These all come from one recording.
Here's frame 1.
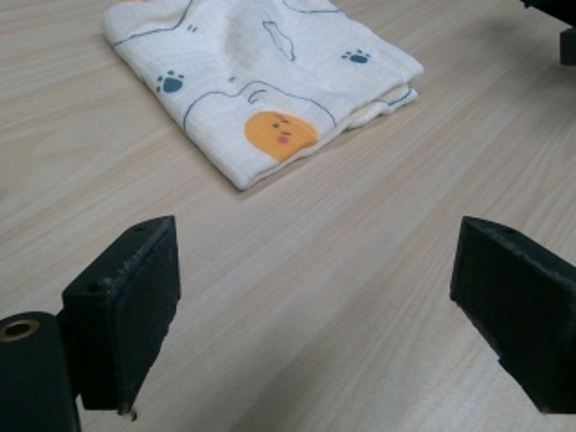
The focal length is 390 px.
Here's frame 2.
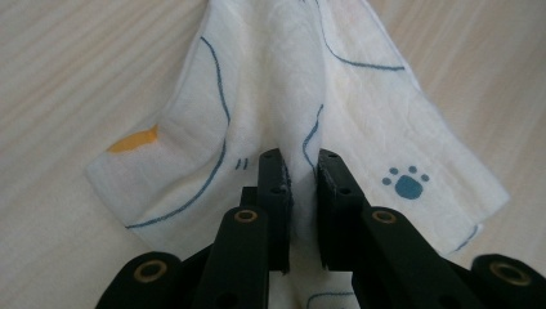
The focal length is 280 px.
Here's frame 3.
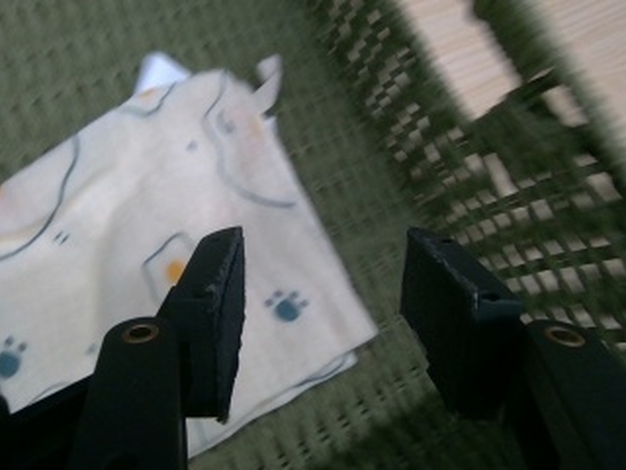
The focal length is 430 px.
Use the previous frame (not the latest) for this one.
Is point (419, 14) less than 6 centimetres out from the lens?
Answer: No
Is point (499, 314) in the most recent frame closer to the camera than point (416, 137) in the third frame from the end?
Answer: Yes
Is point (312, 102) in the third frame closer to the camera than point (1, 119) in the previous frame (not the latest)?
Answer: No
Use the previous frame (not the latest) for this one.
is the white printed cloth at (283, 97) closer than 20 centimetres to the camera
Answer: Yes
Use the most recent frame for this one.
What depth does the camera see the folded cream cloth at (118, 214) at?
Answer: 18.2 centimetres
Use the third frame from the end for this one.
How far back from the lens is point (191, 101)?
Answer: 19.4 centimetres
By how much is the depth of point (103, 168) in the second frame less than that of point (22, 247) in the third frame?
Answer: 6.1 centimetres
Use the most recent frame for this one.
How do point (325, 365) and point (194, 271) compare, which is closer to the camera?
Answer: Point (194, 271)
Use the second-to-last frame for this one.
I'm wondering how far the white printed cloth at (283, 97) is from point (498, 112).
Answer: 12.0 centimetres
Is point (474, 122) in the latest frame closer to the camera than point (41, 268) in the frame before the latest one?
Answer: No
